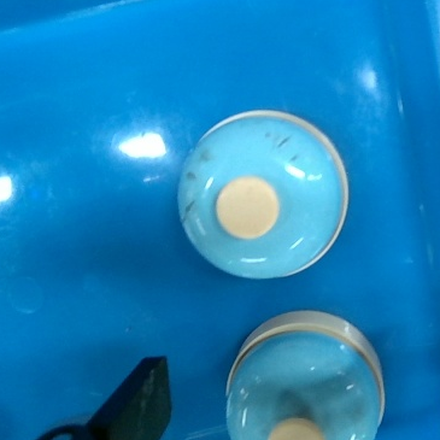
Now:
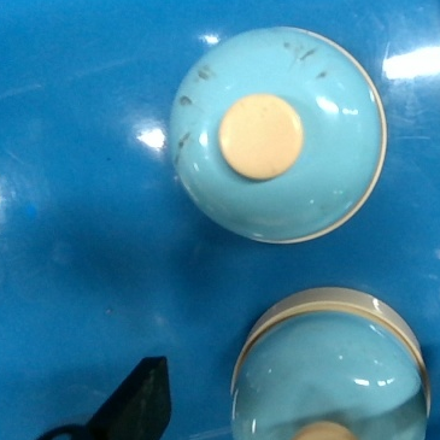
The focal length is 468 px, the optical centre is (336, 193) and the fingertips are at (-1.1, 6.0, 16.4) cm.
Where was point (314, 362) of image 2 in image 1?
[291, 372]
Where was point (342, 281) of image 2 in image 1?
[316, 305]
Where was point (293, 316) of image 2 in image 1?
[275, 335]
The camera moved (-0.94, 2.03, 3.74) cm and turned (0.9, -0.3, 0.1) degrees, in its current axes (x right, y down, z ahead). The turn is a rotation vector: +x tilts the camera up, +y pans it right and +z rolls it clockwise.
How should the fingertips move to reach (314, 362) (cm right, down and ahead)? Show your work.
In image 1: (291, 372)
Lens distortion: small, but the shift is too small to rely on once the turn is undone
Estimated depth ~ 13.0 cm
Right of the camera = (x - centre x) * depth / focal length = (314 - 336) * 13.0 / 468 = -0.6 cm
Down from the camera = (y - centre y) * depth / focal length = (362 - 193) * 13.0 / 468 = 4.7 cm
From the fingertips = (right, down, depth) - fingertips = (-0.6, 4.7, 13.0) - (-1.1, 6.0, 16.4) = (0.5, -1.3, -3.4) cm
Between the fingers? maybe
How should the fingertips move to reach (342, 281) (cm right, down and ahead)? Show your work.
In image 1: (316, 305)
Lens distortion: small
Without the rotation = (316, 305) rotated by (-0.9, 0.3, -0.1) degrees = (319, 313)
Disparity in y = 313 - 281 = 32 px
Pixels from centre = 313 - 193 = 120 px
Depth = (focal length * move down - pixels from centre * move ahead) / disparity = (468 * 2.03 - 120 * 3.74) / 32 = (950.04 - 448.8) / 32 = 501.24 / 32 = 15.7 cm
Right of the camera = (x - centre x) * depth / focal length = (342 - 336) * 15.7 / 468 = 0.2 cm
Down from the camera = (y - centre y) * depth / focal length = (281 - 193) * 15.7 / 468 = 3.0 cm
From the fingertips = (right, down, depth) - fingertips = (0.2, 3.0, 15.7) - (-1.1, 6.0, 16.4) = (1.3, -3.0, -0.7) cm
Between the fingers? no
